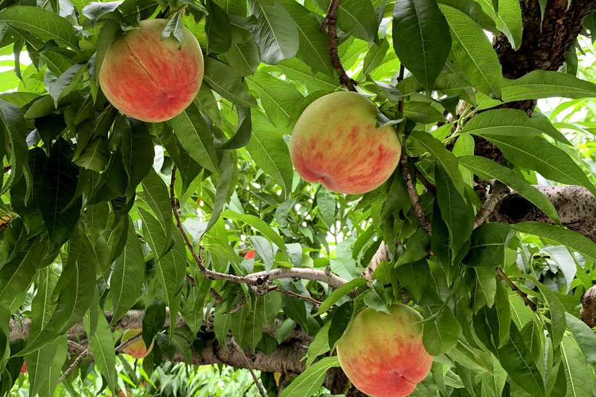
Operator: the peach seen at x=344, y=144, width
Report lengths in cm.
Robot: 8.2 cm
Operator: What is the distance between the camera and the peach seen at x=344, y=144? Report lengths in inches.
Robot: 32.3 in
